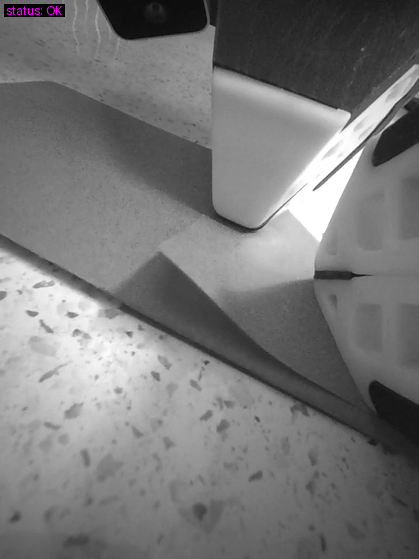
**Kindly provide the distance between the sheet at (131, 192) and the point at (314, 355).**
6.8 centimeters.

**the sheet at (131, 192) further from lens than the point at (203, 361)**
Yep.

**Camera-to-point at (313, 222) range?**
12.0 centimeters.

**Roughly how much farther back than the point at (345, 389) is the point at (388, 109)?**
3.4 centimeters.

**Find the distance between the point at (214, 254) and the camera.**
8.8 centimeters.

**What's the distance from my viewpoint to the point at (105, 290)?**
7.0 centimeters.

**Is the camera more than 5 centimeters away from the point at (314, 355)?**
Yep.

